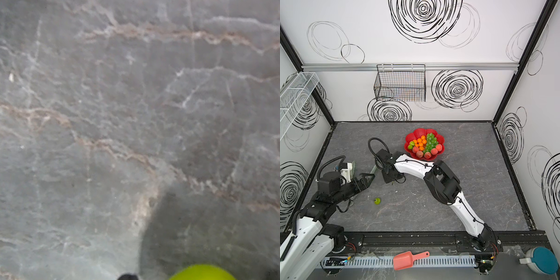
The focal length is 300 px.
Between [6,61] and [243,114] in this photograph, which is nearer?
[243,114]

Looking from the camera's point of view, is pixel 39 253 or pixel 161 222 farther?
pixel 39 253

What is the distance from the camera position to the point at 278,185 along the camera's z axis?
84mm

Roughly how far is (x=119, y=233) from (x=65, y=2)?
7.1cm

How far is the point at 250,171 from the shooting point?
8.6cm

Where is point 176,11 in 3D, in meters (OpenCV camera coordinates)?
(0.011, -0.034, 0.082)

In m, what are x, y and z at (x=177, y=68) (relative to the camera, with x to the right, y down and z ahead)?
(0.011, -0.020, 0.086)

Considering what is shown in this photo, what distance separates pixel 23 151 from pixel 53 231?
28mm

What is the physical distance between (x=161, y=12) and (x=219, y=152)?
42 mm

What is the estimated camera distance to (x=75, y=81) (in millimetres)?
98

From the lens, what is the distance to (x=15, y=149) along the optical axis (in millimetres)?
112

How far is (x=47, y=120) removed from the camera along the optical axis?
4.14 inches

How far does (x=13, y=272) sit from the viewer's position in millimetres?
127

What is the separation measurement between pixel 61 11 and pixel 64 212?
0.06 metres

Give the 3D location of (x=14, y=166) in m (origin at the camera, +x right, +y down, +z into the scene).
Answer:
(-0.041, 0.008, 0.114)

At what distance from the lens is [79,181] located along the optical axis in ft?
0.35

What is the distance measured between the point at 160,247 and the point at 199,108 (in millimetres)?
47

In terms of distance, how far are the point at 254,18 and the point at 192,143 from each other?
0.125ft

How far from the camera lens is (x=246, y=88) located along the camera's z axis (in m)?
0.08

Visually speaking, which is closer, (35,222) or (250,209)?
(250,209)

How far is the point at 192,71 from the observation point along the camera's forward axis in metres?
0.08
